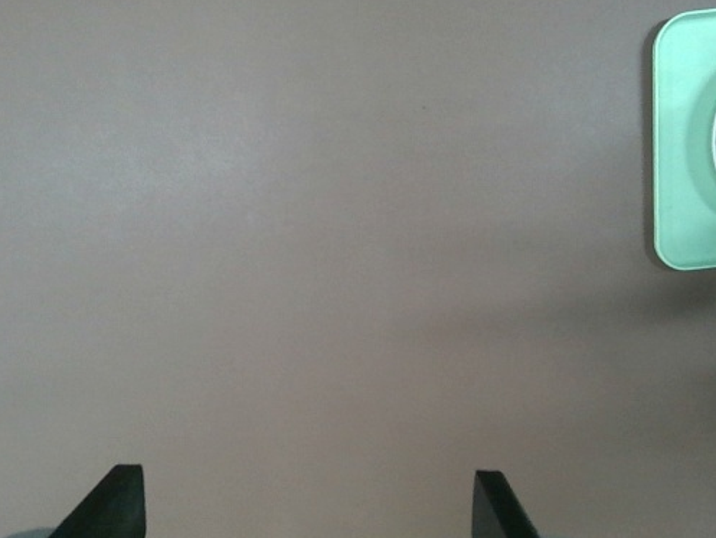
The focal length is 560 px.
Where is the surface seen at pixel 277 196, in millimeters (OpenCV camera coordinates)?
(-89, -78, 613)

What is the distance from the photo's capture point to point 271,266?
623 millimetres

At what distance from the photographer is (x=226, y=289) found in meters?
0.626

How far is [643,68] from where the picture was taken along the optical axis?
23.58 inches

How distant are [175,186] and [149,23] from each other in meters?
0.169

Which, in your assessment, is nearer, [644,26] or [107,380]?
[644,26]

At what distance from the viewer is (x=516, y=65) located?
0.597m

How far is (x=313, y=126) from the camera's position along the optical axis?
60.3 centimetres

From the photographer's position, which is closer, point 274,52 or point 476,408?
point 274,52

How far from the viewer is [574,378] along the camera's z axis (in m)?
0.644

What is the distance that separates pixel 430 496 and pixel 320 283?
0.953 feet

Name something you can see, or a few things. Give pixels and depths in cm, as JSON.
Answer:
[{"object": "tray", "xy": [679, 156], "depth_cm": 60.9}]

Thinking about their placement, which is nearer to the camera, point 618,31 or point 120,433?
point 618,31

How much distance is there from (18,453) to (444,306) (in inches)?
21.25

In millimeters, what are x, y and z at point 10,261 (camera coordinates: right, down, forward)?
(-393, -8, 619)

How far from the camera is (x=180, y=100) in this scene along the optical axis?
0.597 metres

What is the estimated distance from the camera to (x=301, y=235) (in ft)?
2.030

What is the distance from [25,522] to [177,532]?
0.191 m
